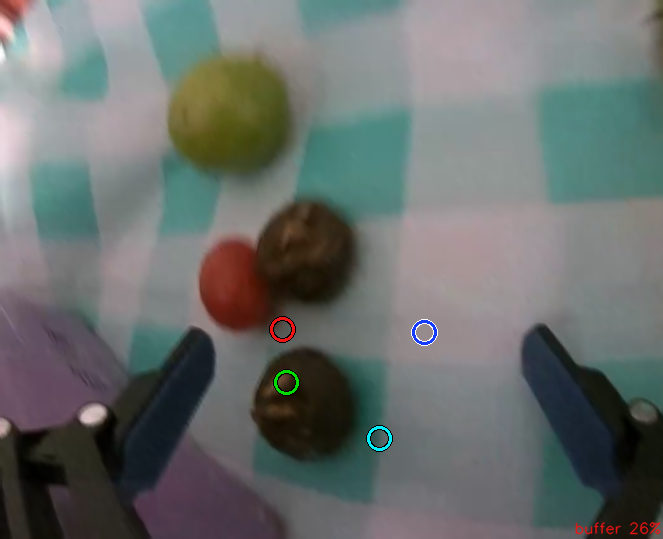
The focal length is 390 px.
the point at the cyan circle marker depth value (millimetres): 129
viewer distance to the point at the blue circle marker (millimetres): 131
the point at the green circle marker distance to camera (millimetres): 123
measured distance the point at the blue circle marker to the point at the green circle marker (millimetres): 50
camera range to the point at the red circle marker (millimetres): 161
